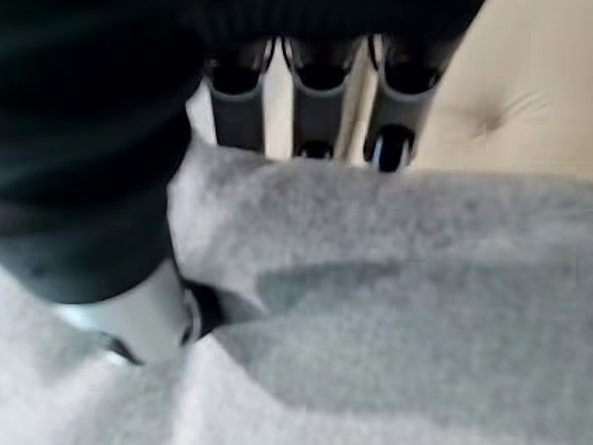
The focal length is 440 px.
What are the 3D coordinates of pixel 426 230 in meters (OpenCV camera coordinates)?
(0.029, 0.002, 0.101)

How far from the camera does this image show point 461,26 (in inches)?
3.10

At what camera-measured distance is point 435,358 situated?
91 mm

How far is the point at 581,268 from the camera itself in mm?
93

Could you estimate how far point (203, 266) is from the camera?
0.353ft

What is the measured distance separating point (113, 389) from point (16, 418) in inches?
1.03

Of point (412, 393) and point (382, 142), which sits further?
point (382, 142)

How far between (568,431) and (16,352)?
4.91 inches

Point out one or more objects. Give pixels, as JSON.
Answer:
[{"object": "fabric", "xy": [419, 431]}]

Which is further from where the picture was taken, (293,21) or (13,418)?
(13,418)

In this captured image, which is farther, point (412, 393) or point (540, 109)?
point (540, 109)

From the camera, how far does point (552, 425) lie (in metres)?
0.083

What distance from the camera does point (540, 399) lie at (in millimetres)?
85

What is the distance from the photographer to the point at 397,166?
11.7cm

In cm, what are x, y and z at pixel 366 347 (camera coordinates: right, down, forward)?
(1.5, 2.7, 9.4)

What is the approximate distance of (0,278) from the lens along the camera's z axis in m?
0.115

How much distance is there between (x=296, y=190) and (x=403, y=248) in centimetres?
2.9

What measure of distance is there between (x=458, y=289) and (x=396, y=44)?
0.055 meters
